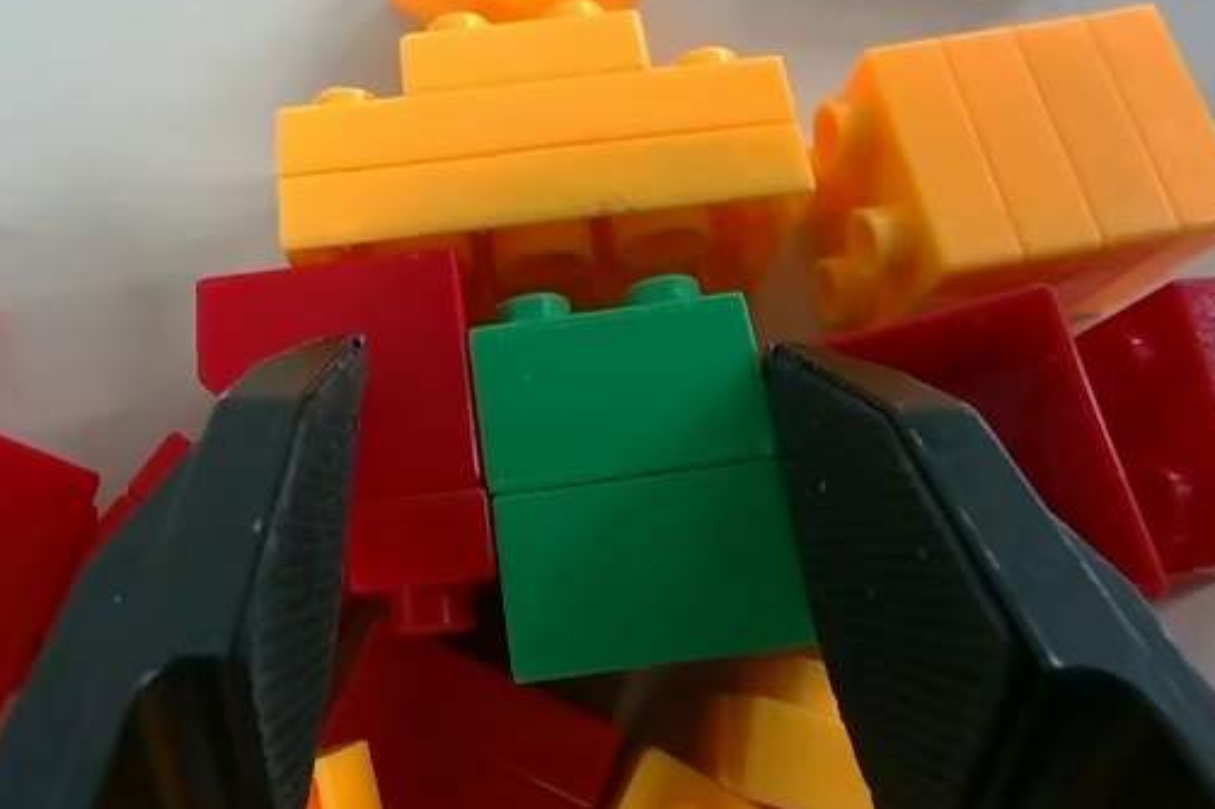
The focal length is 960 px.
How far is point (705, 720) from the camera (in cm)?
10.3
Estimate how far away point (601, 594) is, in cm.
9.4
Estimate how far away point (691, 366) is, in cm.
10.2
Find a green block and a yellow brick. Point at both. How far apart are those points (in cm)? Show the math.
Green block: at (666, 567), depth ~ 9.4 cm
Yellow brick: at (782, 754), depth ~ 9.4 cm
Offset in the image plane ~ 2.2 cm
Depth offset = 9.4 - 9.4 = 0.0 cm
Straight-line distance = sqrt(offset in the image plane**2 + depth offset**2) = sqrt(2.2**2 + 0.0**2) = 2.2 cm
